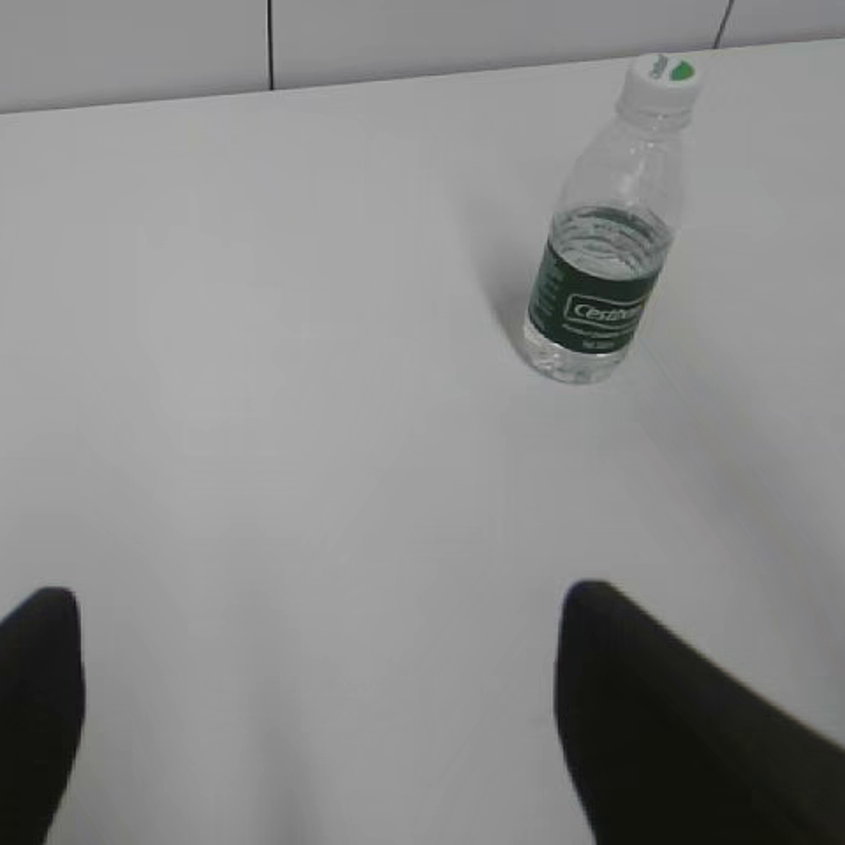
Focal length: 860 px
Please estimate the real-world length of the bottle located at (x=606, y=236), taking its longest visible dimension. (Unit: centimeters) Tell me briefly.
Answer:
17.4 cm end to end.
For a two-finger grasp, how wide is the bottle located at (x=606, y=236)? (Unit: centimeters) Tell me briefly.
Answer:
Roughly 5.6 cm.
